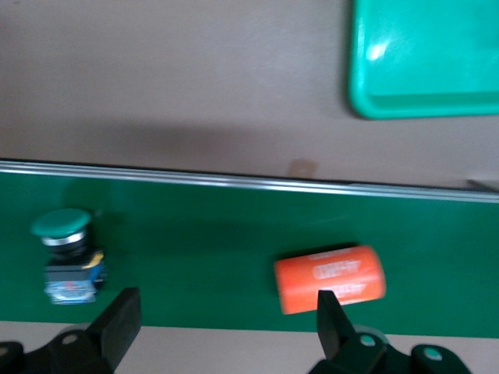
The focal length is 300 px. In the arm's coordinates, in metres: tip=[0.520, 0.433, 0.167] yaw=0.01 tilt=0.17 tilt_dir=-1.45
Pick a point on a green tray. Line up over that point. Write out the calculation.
Green tray: pixel (425, 54)
Where the gripper would land: (235, 224)
Offset right in the picture ≈ 0.185 m
Offset up in the picture ≈ 0.145 m
Picture right, in the arm's axes = (cos(yaw), sin(yaw)) = (cos(0.01), sin(0.01)) = (1.000, 0.010)
Picture up, in the arm's axes = (-sin(yaw), cos(yaw)) = (-0.010, 1.000)
Move = offset right × picture right + offset up × picture up = 0.185 × (1.000, 0.010) + 0.145 × (-0.010, 1.000) = (0.184, 0.147) m
New position = tip + move = (0.520, 0.433) + (0.184, 0.147) = (0.704, 0.580) m
Distance to move = √(0.184² + 0.147²) = 0.236 m
Already lined up (within 0.02 m)? 0.236 ≥ 0.02, so no
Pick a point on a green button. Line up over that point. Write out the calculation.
Green button: pixel (59, 224)
Where the gripper would land: (235, 224)
Offset right in the picture ≈ -0.141 m
Offset up in the picture ≈ 0.009 m
Picture right, in the arm's axes = (cos(yaw), sin(yaw)) = (cos(0.01), sin(0.01)) = (1.000, 0.010)
Picture up, in the arm's axes = (-sin(yaw), cos(yaw)) = (-0.010, 1.000)
Move = offset right × picture right + offset up × picture up = -0.141 × (1.000, 0.010) + 0.009 × (-0.010, 1.000) = (-0.141, 0.008) m
New position = tip + move = (0.520, 0.433) + (-0.141, 0.008) = (0.379, 0.441) m
Distance to move = √((-0.141)² + 0.008²) = 0.141 m
Already lined up (within 0.02 m)? 0.141 ≥ 0.02, so no
